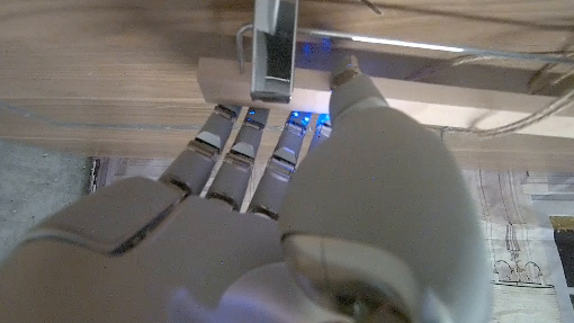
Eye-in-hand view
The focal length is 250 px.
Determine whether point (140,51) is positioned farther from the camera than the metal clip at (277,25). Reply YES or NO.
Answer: YES
